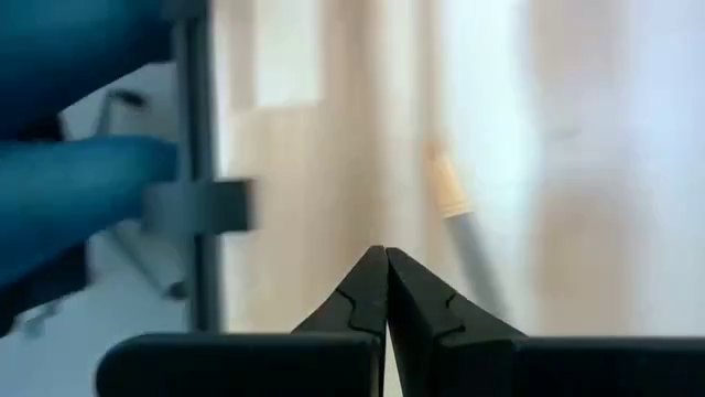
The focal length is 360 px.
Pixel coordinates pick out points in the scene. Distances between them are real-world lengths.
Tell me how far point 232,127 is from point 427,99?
94 mm

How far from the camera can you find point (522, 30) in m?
0.148

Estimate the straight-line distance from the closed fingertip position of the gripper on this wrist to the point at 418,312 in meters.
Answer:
0.040

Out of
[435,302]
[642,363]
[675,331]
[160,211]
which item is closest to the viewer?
[642,363]

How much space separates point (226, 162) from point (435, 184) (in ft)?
0.332

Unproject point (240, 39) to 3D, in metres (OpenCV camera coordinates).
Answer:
(-0.055, -0.079, 0.175)

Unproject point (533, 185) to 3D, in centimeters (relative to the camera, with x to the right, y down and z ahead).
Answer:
(7.5, -0.6, 14.8)

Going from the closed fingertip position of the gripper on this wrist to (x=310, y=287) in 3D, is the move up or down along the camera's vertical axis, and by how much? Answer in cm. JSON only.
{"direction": "down", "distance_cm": 2.2}

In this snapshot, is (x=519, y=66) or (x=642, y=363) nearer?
(x=642, y=363)

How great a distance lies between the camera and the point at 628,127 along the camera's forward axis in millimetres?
141

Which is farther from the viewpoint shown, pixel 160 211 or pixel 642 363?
pixel 160 211

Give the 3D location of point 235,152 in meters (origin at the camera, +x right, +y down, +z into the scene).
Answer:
(-0.058, -0.024, 0.176)

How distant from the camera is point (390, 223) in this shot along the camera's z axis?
0.528 feet

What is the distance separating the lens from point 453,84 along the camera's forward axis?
0.154 m

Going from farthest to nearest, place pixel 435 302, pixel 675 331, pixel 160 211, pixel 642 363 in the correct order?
pixel 160 211 → pixel 675 331 → pixel 435 302 → pixel 642 363

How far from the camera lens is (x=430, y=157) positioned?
6.18 inches

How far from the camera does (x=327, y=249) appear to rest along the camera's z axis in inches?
6.58

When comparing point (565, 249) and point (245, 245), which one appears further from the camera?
point (245, 245)

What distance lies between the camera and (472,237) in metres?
0.154

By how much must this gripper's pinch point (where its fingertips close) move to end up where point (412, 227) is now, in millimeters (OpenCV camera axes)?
(16, -7, 50)

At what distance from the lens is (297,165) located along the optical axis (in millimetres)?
170

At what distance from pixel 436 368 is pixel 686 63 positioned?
0.519ft

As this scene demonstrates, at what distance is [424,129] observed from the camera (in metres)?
0.157

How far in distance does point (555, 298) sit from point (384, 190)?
84mm

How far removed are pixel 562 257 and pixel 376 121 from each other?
0.318ft

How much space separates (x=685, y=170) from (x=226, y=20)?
0.687ft

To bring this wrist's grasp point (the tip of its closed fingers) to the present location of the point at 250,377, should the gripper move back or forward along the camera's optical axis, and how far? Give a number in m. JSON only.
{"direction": "back", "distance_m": 0.073}
